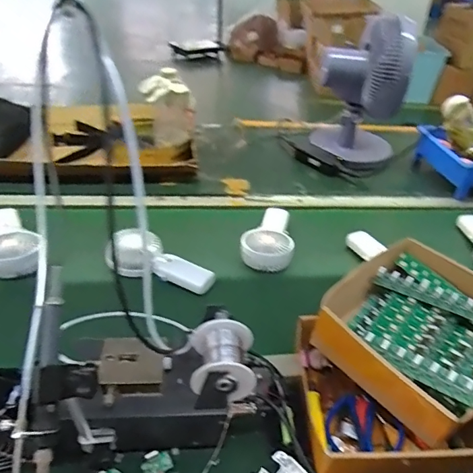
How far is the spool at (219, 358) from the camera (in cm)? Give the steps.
Edges: (229, 318), (229, 402)
True span ≈ 9.1 cm
Span in pixels = 402 − 318 = 84 px
Focal length ≈ 470 px
Distance from the camera = focal length × true span / span in pixels = 470 × 9.1 / 84 = 50.9 cm
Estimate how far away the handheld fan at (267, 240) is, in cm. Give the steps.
Edges: (269, 207), (269, 273)
True span ≈ 12.0 cm
Span in pixels = 273 − 207 = 66 px
Distance from the camera = focal length × true span / span in pixels = 470 × 12.0 / 66 = 85.5 cm
